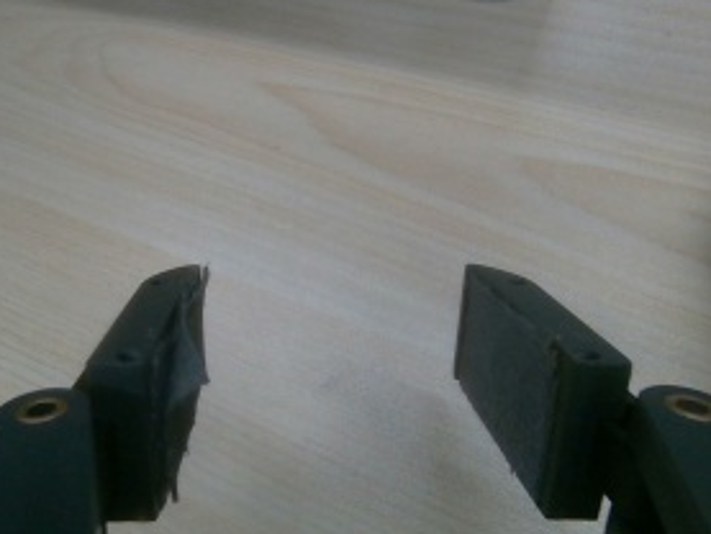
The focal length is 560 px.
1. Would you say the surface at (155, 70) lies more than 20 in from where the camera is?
no
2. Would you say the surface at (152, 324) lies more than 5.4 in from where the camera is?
no
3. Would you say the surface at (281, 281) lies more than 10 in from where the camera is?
no
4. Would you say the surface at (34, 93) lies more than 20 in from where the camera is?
no
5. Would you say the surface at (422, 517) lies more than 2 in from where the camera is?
yes
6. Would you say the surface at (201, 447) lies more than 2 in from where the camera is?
yes
